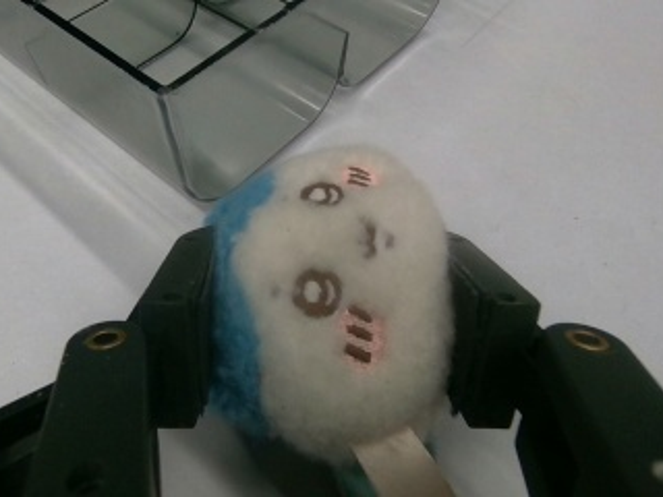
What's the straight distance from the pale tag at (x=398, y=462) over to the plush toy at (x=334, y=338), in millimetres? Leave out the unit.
20

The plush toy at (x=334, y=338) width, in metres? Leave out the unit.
0.040

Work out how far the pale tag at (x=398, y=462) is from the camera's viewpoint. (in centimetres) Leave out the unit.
6.4

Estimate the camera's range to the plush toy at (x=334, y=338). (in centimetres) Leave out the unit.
7.1

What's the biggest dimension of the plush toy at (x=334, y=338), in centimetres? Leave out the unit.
5.7

